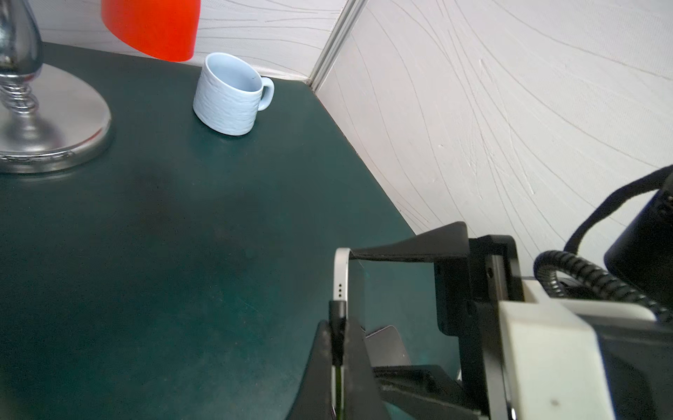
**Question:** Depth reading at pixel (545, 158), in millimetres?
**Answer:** 440

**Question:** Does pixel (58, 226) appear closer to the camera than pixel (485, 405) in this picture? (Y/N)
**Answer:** N

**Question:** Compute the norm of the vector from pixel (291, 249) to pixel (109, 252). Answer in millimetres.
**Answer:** 207

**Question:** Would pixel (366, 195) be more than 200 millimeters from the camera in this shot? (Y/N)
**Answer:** Y

